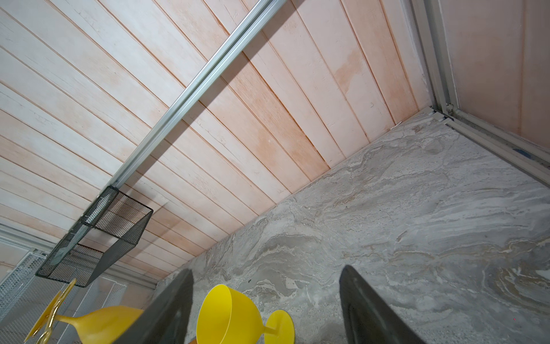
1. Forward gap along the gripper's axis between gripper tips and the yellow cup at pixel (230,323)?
9.3 centimetres.
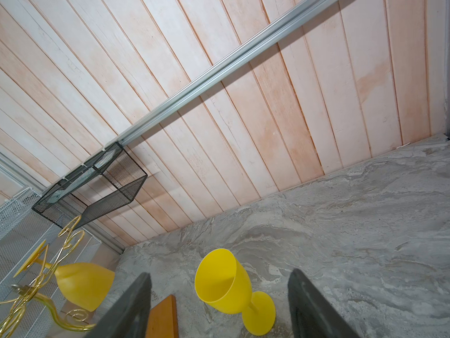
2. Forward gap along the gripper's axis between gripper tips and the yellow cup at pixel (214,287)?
17.1 centimetres.
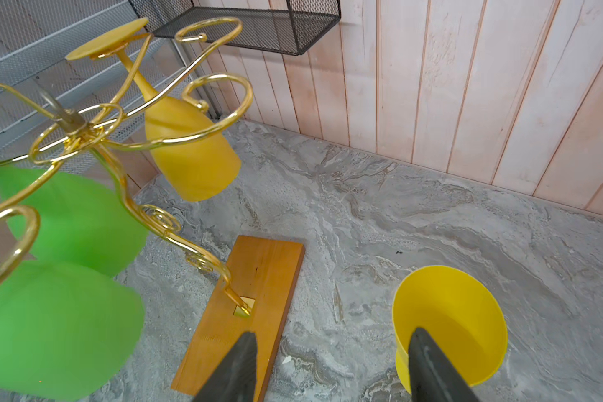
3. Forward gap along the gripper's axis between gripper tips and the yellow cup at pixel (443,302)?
13.1 centimetres.
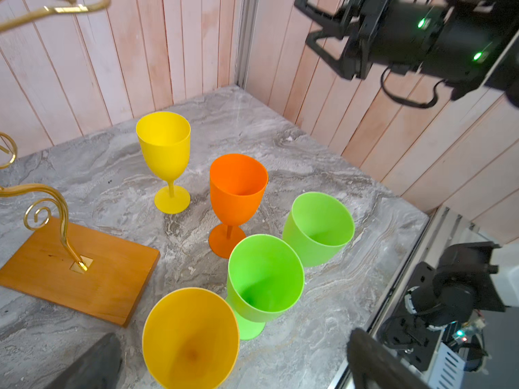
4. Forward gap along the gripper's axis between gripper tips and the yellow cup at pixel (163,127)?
35.1 centimetres.
